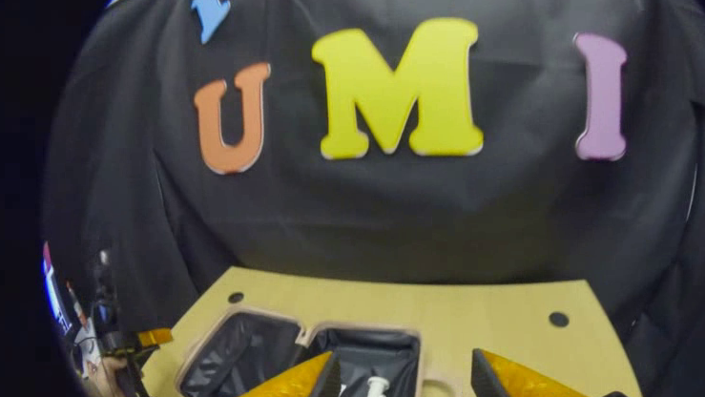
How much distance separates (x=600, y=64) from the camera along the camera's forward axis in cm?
46.8

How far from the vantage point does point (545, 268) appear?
2.214 feet

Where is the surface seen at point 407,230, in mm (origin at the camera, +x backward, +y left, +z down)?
(-738, -132, 84)

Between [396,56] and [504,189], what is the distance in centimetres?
41.0

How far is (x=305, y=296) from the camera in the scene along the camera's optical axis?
77.1 cm

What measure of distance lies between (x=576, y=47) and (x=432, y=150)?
43.8 cm

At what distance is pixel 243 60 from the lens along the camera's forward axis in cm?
72.9

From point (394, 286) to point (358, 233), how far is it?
180mm

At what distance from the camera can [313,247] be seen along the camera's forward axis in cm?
84.0

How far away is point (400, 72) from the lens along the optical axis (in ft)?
2.065

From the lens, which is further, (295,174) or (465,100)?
(295,174)

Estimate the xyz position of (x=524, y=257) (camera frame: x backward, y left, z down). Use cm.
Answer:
(-68.3, -42.5, 15.4)

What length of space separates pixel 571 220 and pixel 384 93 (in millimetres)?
550

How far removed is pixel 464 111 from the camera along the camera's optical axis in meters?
0.618

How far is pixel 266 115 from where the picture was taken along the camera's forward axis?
757 millimetres

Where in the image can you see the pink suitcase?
(246, 352)

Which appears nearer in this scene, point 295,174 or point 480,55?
point 480,55
